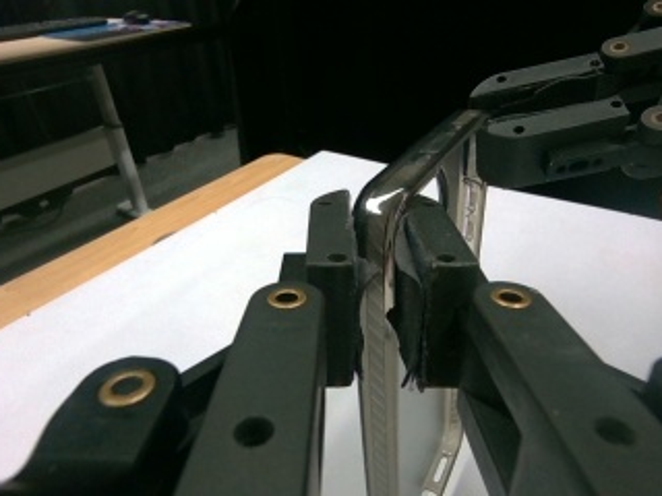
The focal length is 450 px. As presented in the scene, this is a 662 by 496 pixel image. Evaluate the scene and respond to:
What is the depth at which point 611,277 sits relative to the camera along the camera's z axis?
14.35 inches

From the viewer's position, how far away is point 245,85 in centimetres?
143.7

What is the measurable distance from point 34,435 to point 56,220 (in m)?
1.934

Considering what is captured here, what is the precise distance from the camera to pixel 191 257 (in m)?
0.425

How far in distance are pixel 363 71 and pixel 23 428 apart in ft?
4.207

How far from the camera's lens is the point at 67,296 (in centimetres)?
38.3

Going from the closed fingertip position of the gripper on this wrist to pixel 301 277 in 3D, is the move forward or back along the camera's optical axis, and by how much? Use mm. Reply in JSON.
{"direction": "back", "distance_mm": 20}

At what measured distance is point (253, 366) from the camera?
6.1 cm

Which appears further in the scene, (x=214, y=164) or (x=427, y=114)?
(x=214, y=164)

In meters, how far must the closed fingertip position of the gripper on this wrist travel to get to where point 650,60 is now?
0.114

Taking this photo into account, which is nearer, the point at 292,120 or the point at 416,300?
the point at 416,300

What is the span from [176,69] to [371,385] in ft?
8.223

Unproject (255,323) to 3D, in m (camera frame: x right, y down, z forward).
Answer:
(-0.012, 0.012, 0.070)

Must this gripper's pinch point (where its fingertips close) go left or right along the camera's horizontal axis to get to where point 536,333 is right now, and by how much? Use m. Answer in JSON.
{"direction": "right", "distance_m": 0.018}

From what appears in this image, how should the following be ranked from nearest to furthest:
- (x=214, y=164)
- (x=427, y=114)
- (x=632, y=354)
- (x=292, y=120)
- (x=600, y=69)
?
(x=600, y=69) < (x=632, y=354) < (x=427, y=114) < (x=292, y=120) < (x=214, y=164)

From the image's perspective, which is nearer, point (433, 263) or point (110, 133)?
point (433, 263)

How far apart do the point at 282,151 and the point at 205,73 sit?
1117 millimetres

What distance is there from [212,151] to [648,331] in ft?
7.812

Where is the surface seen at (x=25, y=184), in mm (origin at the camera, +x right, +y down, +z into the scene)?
(-1059, -219, 1576)

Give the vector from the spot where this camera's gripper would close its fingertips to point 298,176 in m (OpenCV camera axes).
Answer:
(-0.052, -0.091, 0.449)

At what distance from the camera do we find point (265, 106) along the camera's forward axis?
1.506 meters

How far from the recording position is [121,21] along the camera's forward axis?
55.88 inches

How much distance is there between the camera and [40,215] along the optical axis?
6.441ft

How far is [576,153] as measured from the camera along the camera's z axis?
13.1cm

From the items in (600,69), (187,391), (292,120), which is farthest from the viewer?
(292,120)

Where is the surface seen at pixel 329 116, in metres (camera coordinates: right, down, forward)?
(-0.003, -0.447, 1.530)

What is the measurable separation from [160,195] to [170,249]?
172.7 cm
